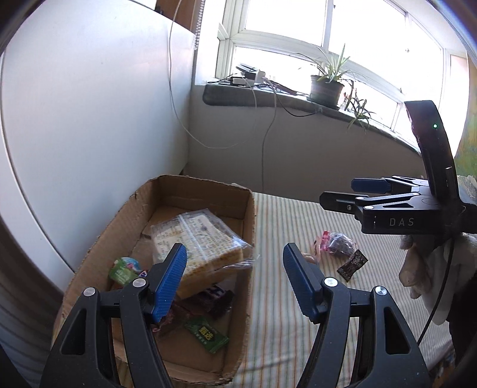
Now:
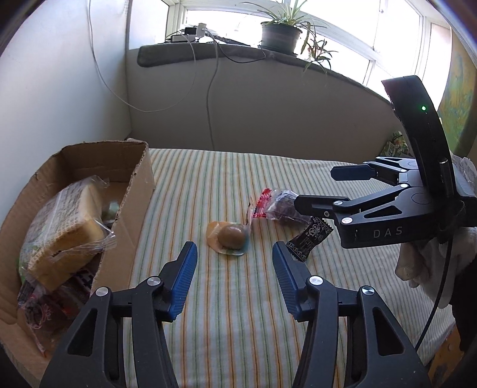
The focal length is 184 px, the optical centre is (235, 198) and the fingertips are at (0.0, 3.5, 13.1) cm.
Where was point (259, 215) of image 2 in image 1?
[323, 249]
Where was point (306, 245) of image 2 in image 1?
[351, 270]
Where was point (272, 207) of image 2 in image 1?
[331, 244]
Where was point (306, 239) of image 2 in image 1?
[351, 266]
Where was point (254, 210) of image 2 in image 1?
[320, 246]
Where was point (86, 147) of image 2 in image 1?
[188, 181]
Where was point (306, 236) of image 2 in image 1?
[351, 264]
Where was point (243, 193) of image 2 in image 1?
[309, 233]
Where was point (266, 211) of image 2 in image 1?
[327, 247]
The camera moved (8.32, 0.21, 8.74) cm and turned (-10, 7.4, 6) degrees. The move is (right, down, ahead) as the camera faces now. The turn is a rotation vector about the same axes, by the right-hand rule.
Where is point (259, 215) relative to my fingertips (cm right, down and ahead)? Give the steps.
In image 1: (323, 249)
Lens distortion: too large to triangulate
Depth ≈ 19.3 cm
Right of the camera = (x - centre x) × depth / focal length = (259 - 235) × 19.3 / 184 = 2.5 cm
Down from the camera = (y - centre y) × depth / focal length = (215 - 198) × 19.3 / 184 = 1.8 cm
Offset = (right, down, depth) - fingertips = (2.5, 1.8, 19.3) - (0.0, 3.5, 13.1) = (2.5, -1.7, 6.2) cm
Between the fingers? no
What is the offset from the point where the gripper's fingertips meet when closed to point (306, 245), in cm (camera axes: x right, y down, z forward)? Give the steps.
In image 1: (351, 270)
Lens distortion: too large to triangulate
Depth ≈ 17.8 cm
Right of the camera ≈ 7.5 cm
Down from the camera ≈ 4.9 cm
Offset = (right, down, depth) - fingertips = (7.5, 4.9, 17.8) - (0.0, 3.5, 13.1) = (7.5, 1.4, 4.7) cm
Between the fingers? no
